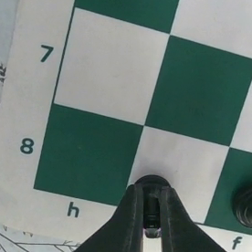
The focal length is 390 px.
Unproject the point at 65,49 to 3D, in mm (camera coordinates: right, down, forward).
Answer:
(-23, -29, 153)

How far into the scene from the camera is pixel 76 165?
0.163m

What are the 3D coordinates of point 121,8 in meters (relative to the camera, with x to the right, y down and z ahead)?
(-0.001, -0.044, 0.150)

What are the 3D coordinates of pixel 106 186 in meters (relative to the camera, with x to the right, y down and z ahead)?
(-0.008, 0.026, 0.165)

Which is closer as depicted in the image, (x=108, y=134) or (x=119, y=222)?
(x=119, y=222)

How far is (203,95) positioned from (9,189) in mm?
88

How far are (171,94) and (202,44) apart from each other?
0.075 ft

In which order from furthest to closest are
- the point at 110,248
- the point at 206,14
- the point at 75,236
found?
the point at 75,236 → the point at 206,14 → the point at 110,248

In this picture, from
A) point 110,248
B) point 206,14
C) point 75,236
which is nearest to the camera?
point 110,248

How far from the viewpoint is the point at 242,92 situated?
157mm

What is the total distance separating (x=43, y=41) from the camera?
0.152 metres

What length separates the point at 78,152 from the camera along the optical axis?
0.162 metres

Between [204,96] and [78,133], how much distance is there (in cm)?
5.3

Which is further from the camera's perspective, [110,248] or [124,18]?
[124,18]

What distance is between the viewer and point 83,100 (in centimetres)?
15.7

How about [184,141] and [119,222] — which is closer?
[119,222]

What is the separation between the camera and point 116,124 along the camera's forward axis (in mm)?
160

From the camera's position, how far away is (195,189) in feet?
0.544

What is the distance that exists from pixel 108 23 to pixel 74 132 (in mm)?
45

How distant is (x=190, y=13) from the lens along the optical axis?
0.150m

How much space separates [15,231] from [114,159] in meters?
0.054

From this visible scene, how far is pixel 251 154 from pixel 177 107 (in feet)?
0.125

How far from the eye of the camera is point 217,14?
15.0 centimetres
